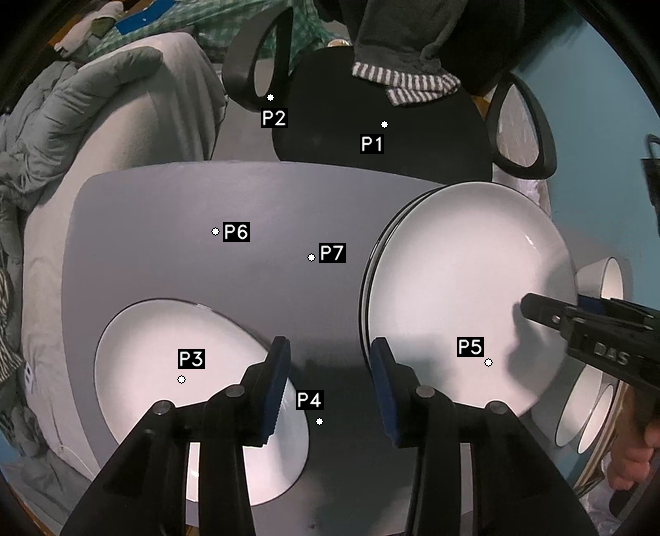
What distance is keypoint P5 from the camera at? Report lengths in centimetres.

~15.4cm

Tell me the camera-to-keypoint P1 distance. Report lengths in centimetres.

~42.0cm

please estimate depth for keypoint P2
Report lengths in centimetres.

~38.6cm

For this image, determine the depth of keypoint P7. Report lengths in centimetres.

~17.3cm

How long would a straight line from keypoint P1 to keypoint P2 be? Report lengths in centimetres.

~22.7cm

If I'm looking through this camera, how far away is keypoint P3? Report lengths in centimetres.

~15.3cm

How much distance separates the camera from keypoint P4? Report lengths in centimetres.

~17.2cm

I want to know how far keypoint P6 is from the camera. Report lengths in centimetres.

~16.6cm

